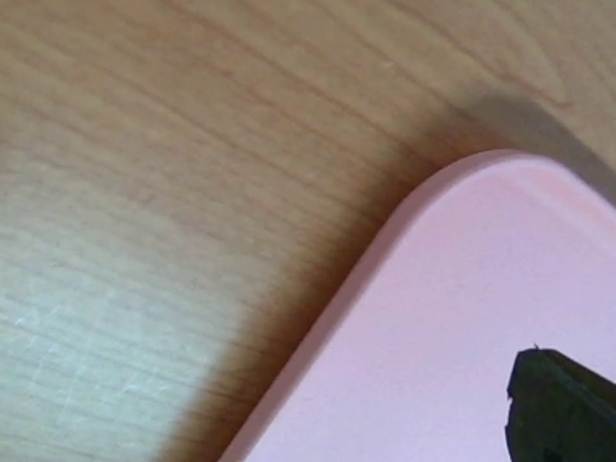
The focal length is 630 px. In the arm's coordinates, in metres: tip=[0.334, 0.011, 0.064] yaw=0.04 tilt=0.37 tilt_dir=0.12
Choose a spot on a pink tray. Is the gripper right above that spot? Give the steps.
Pink tray: pixel (372, 440)
Spot straight below the gripper: (160, 230)
Gap right in the image ≈ 0.061 m
Gap up in the image ≈ -0.084 m
Image right, in the arm's axes = (cos(yaw), sin(yaw)) = (cos(0.04), sin(0.04)) = (0.999, 0.040)
Image up, in the arm's axes = (-sin(yaw), cos(yaw)) = (-0.040, 0.999)
Move = gap right * image right + gap up * image up = 0.061 * (0.999, 0.040) + (-0.084) * (-0.040, 0.999) = (0.064, -0.081) m
New position = tip + move = (0.334, 0.011) + (0.064, -0.081) = (0.398, -0.070) m
Distance to move = sqrt(0.064^2 + (-0.081)^2) = 0.103 m
Lined up (within 0.02 m)? 0.103 >= 0.02, so no
